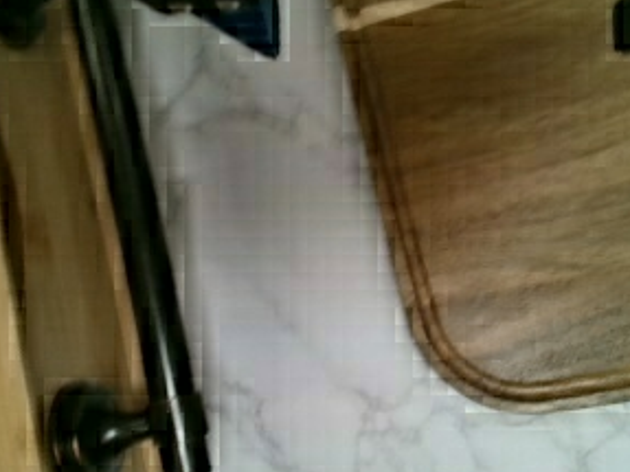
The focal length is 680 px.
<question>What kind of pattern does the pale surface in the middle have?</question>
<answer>Grey marble-like veins</answer>
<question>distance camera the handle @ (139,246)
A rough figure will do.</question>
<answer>Close to 12 in.</answer>
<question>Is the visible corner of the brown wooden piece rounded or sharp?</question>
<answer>It's rounded</answer>
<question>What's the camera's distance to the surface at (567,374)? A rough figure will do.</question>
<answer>The camera is 14 in from the surface at (567,374).</answer>
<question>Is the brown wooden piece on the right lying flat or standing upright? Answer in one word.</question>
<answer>Flat</answer>
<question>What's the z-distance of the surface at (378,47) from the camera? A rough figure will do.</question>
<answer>Roughly 15 in.</answer>
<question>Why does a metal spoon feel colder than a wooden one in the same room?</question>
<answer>Metal conducts heat away from your hand faster than wood does.</answer>
